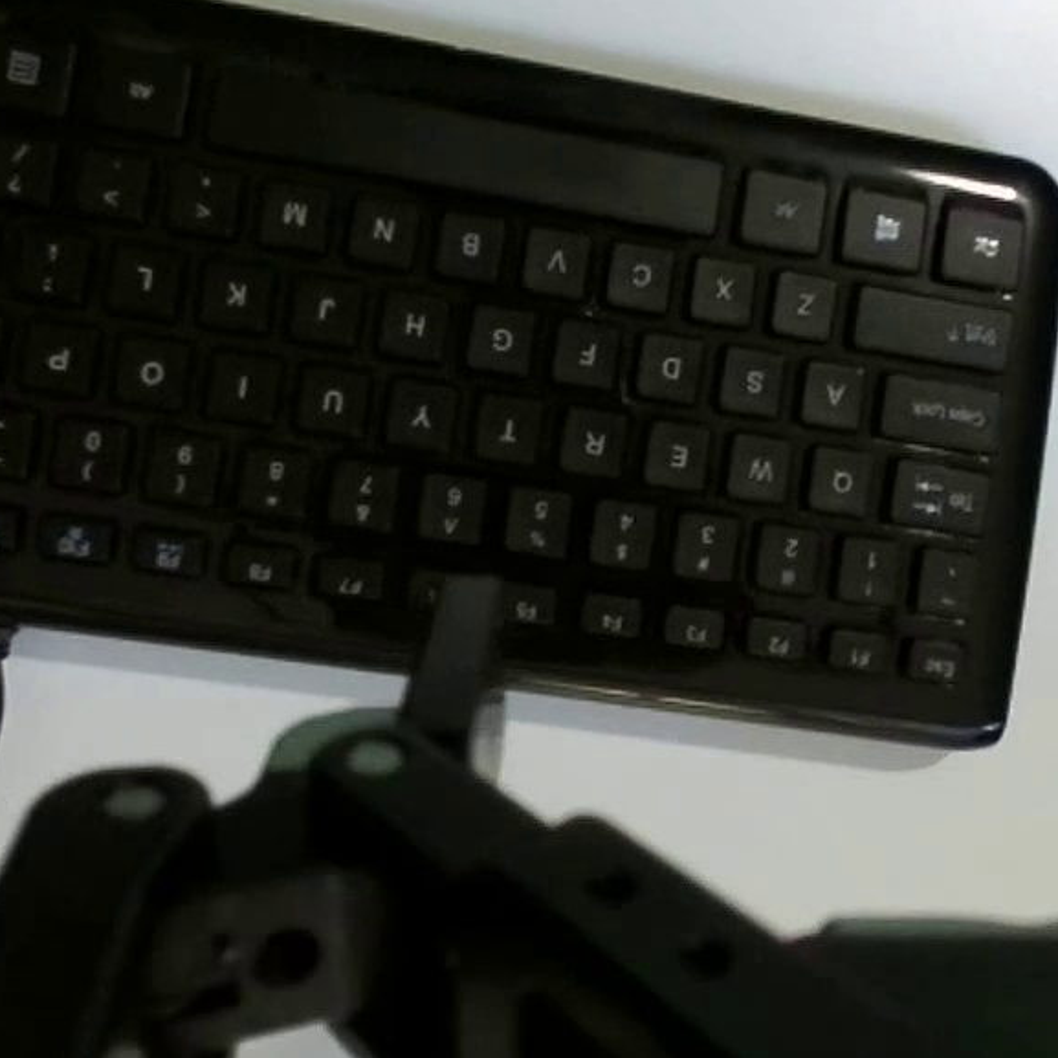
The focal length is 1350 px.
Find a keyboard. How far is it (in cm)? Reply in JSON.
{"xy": [0, 288], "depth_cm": 28.2}
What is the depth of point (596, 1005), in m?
0.084
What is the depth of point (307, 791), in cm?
11.3
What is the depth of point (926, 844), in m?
0.328
